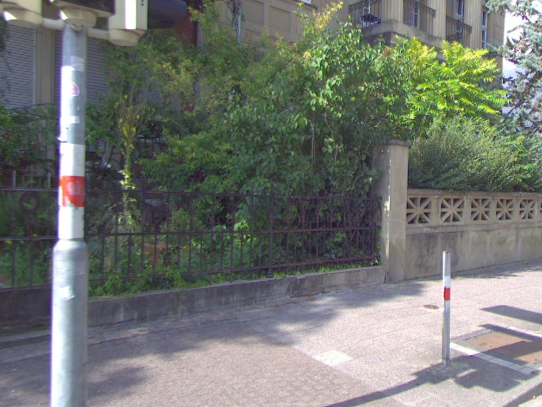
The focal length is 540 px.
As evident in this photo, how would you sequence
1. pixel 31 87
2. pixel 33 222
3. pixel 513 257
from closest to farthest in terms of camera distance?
pixel 33 222
pixel 513 257
pixel 31 87

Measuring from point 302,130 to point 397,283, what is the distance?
2.51 metres

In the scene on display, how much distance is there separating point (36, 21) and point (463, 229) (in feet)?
25.3

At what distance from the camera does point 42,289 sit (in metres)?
5.11

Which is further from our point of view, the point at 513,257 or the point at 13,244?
the point at 513,257

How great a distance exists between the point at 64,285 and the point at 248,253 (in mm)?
2147

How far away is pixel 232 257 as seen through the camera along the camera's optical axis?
6.61 metres

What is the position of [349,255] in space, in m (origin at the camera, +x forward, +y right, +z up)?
(7.40, 1.09, -0.69)

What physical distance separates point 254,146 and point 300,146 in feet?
3.12

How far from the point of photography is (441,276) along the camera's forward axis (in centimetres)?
834

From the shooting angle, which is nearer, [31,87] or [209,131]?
[209,131]

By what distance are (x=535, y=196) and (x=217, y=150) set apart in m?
7.01

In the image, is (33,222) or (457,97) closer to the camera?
(33,222)

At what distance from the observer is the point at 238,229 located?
728cm

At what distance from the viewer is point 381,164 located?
7668 mm

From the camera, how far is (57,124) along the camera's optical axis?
27.8 feet

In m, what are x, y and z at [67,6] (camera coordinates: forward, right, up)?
(2.64, -0.91, 0.87)

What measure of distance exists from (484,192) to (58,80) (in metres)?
8.29

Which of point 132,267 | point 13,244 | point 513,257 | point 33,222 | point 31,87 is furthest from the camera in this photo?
point 31,87

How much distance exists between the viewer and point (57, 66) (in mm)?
11034

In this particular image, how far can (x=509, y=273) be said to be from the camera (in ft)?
28.3

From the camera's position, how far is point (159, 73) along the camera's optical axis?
8.68 m

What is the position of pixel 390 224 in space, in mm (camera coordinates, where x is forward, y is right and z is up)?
(7748, 1748, -298)
